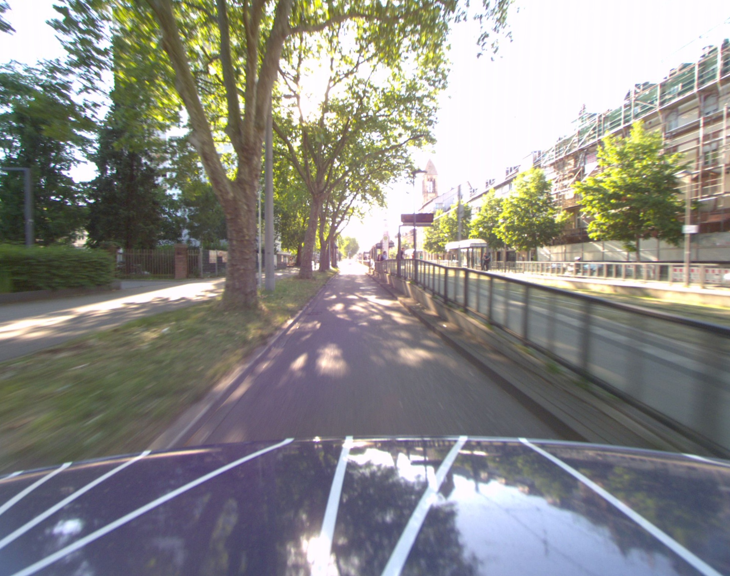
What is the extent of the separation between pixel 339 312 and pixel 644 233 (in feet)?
94.1

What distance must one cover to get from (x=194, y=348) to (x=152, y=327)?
1.86 metres

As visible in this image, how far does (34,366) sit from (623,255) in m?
40.8

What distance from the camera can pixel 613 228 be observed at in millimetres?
28826

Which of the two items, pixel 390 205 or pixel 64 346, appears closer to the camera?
pixel 64 346

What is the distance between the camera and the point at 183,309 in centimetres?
962

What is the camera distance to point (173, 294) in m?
13.2

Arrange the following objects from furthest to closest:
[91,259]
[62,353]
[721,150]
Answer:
[721,150], [91,259], [62,353]

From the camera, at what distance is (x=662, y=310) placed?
1036 centimetres

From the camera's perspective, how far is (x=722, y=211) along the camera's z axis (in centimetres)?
2537

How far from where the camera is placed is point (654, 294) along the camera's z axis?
42.0 ft

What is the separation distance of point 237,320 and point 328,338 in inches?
85.3

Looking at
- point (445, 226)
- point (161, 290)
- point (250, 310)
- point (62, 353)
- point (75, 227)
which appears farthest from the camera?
point (445, 226)

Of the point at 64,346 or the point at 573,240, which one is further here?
the point at 573,240

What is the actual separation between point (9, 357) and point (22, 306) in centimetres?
634

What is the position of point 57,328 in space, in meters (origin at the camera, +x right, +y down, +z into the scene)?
(-6.55, 0.85, 6.91)

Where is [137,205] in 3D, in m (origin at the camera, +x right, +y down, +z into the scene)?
(-15.09, -5.43, 21.25)

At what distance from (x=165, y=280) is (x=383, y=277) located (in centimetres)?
1357

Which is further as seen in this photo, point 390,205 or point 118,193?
point 390,205

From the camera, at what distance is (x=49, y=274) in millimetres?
10056

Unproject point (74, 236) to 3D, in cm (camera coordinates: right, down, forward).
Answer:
(-1699, -301, 1867)

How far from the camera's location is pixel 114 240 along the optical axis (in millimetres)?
20803

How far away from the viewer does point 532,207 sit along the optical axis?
43225 millimetres
